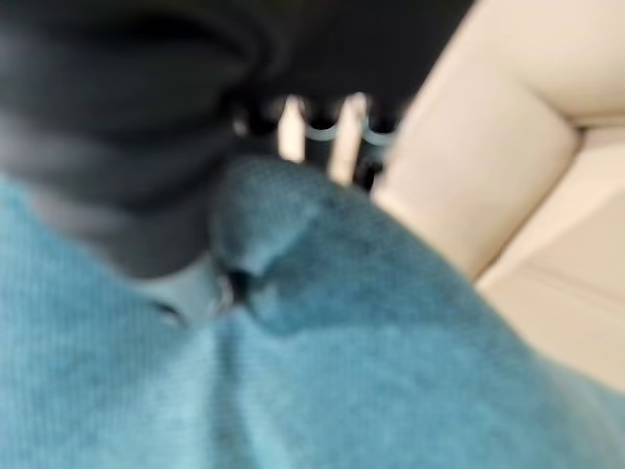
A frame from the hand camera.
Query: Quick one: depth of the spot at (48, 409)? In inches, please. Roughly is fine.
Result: 3
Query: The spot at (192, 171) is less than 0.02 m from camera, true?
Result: no
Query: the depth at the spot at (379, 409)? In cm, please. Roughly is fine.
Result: 8
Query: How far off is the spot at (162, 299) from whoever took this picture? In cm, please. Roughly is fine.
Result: 8
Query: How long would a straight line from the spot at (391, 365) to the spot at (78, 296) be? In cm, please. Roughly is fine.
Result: 9
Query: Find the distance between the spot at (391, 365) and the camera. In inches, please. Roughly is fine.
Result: 3
